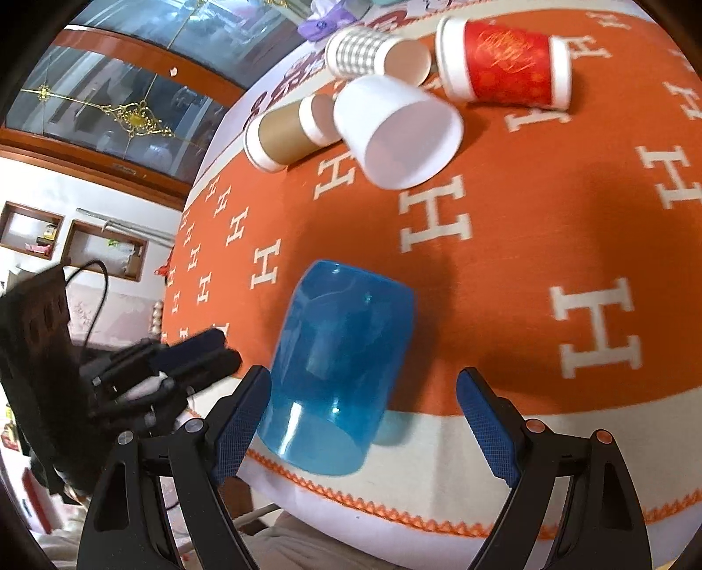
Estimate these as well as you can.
Q1. For a 0.036 m opening, is the blue cup @ <349, 319> narrow enough?
A1. no

Q2. camera to the blue cup @ <349, 319> distance pls
Answer in m. Reply in plain English.
A2. Maybe 0.113 m.

Q3. What's the range from the camera to the white cup @ <403, 133>? Answer in m. Reply in plain English.
A3. Roughly 0.130 m.

